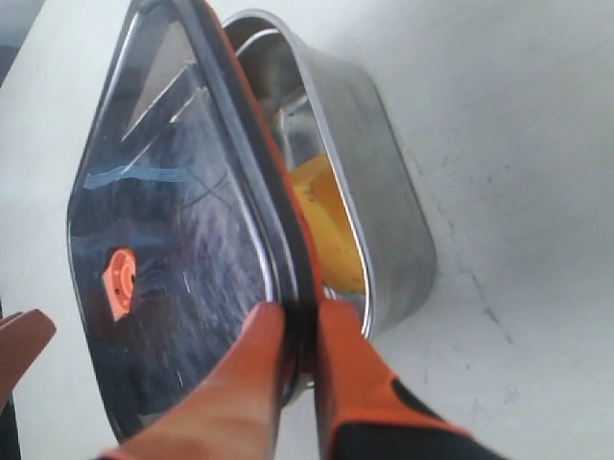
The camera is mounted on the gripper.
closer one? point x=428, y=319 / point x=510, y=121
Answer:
Point x=510, y=121
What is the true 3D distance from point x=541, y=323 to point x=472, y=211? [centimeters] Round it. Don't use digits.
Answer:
Five centimetres
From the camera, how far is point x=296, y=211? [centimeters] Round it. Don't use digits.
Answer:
Twelve centimetres
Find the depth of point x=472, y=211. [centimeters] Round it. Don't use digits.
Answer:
Nineteen centimetres
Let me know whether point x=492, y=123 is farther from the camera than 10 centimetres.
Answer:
Yep
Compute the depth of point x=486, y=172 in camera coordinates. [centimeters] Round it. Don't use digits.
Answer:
Nineteen centimetres
